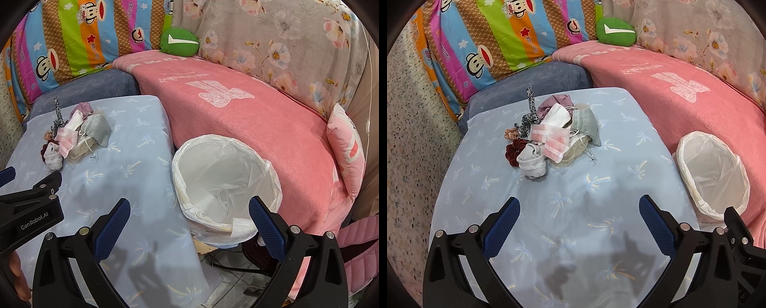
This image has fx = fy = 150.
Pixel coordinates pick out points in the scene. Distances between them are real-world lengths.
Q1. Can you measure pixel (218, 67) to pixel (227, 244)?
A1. 99.6 cm.

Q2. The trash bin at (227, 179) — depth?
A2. 46.9 cm.

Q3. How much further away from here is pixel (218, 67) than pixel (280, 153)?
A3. 49.5 cm.

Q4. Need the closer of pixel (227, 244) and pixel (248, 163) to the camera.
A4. Pixel (227, 244).

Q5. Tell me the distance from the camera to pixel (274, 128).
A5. 42.6 cm.

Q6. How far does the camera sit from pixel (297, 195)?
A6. 29.8 cm.

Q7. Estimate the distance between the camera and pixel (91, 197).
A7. 23.8 cm.

